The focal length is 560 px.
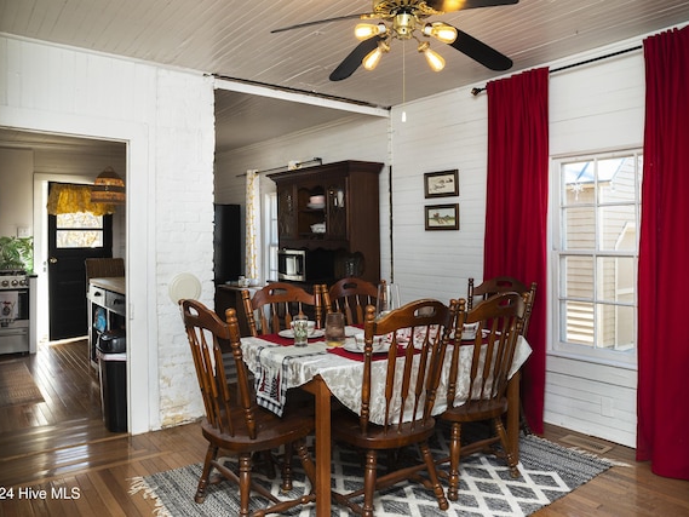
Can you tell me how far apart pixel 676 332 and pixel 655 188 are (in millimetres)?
847

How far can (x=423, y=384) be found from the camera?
2.53 metres

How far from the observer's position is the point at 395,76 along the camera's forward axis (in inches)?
167

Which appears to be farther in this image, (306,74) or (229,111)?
(229,111)

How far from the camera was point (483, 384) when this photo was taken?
285 centimetres

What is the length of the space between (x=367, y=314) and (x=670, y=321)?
6.51ft

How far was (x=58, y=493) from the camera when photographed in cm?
297

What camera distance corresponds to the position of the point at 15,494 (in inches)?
117

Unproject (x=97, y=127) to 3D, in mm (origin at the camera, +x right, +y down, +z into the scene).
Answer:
(-1623, -859, 3712)

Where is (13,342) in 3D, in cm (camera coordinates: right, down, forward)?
(-378, 96, 649)

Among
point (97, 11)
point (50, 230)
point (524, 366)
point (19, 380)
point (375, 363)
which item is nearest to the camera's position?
point (375, 363)

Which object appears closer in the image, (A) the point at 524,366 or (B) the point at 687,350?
(B) the point at 687,350

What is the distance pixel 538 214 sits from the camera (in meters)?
3.87

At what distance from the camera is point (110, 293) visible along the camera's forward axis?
530cm

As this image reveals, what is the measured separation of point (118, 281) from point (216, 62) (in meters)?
2.53

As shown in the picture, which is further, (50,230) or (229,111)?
(50,230)

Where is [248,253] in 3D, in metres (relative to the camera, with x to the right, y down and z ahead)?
(-1.24, -0.06, 7.30)

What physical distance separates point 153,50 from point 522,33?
235cm

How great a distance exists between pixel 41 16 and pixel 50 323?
17.1 feet

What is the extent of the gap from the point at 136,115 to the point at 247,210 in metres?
3.44

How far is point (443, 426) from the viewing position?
3.90 metres

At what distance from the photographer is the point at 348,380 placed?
246cm

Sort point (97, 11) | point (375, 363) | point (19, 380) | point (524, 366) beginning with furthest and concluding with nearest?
point (19, 380)
point (524, 366)
point (97, 11)
point (375, 363)
